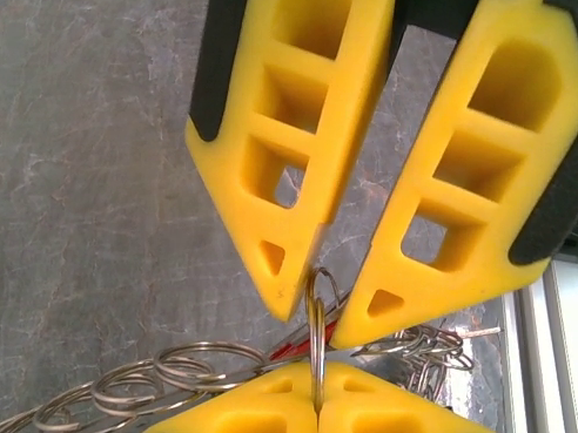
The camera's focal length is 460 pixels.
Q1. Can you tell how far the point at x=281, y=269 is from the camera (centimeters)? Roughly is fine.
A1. 8 centimeters.

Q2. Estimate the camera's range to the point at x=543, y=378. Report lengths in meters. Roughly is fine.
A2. 0.27 meters.

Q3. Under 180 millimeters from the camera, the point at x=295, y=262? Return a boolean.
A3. True

